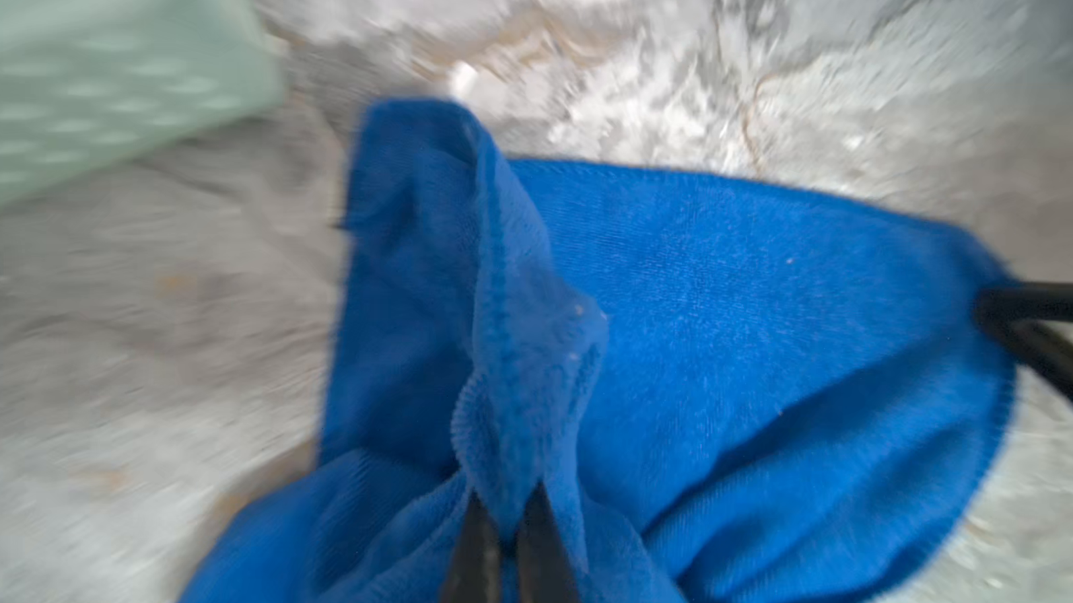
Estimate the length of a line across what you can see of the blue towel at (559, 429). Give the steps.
Actual size: about 24.9 cm
Edge pixels: (333, 374), (953, 525)
Size in the image = sqrt((953 - 333)^2 + (525 - 374)^2) = 638 px
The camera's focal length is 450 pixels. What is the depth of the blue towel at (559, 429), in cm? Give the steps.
Distance = focal length * actual size / size in the image = 450 * 24.9 / 638 = 17.6 cm
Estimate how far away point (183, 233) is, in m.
0.148
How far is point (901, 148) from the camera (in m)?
0.186
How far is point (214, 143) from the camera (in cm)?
15.0
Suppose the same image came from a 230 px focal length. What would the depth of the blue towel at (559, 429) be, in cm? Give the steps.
Distance = focal length * actual size / size in the image = 230 * 24.9 / 638 = 9.0 cm
